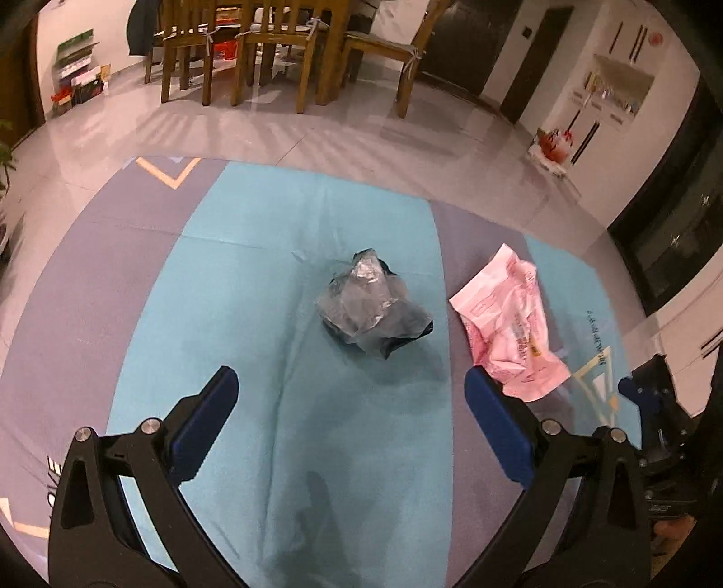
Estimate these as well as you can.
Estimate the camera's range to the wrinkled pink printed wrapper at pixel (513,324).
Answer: I'd say 193 mm.
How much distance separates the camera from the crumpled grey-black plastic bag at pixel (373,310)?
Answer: Depth: 171 mm.
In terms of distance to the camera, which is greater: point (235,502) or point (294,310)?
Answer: My answer is point (294,310).
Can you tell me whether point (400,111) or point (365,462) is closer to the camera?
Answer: Point (365,462) is in front.
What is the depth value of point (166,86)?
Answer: I'd estimate 968 mm.
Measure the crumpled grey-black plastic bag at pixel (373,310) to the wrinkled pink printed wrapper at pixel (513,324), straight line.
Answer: Straight line: 119 mm.
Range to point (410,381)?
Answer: Somewhere near 192 mm.
